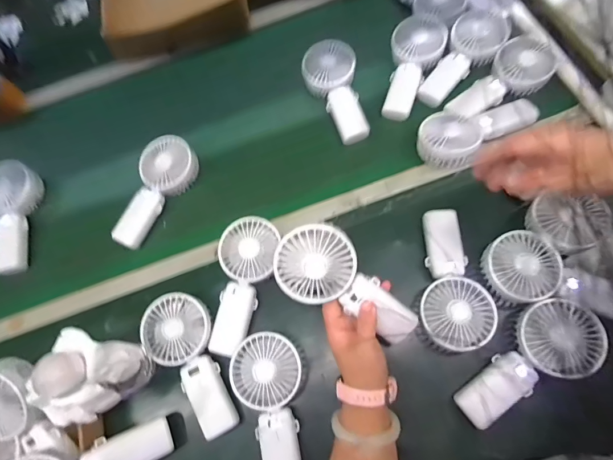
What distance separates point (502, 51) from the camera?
540 mm

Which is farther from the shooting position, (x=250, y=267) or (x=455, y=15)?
(x=455, y=15)

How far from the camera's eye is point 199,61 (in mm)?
769

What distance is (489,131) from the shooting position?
507 mm

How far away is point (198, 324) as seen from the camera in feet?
1.50

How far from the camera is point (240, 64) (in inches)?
31.60

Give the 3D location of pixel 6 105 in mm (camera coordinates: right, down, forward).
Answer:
(-557, -230, 664)

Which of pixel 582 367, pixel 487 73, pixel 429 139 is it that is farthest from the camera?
pixel 487 73

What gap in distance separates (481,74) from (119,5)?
68.0 cm

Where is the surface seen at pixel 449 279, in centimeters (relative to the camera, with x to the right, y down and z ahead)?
(17.9, 6.2, 43.2)

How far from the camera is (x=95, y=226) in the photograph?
2.187 feet

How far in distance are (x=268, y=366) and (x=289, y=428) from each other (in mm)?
77

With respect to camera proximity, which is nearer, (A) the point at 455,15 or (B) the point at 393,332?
(B) the point at 393,332

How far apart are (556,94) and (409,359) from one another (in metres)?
0.46

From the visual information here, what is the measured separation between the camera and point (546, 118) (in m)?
0.55

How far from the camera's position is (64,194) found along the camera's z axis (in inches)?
24.91

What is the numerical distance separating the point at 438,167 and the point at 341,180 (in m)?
0.18

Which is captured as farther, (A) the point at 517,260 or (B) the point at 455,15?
(B) the point at 455,15

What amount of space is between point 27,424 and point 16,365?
0.07 meters

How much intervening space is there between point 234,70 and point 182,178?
370 mm

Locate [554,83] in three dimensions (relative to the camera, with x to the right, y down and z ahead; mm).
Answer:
(379, -224, 531)

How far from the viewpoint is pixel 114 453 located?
412 mm

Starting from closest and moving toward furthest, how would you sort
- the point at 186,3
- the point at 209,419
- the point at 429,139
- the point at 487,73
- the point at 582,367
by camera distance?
the point at 582,367
the point at 209,419
the point at 429,139
the point at 487,73
the point at 186,3
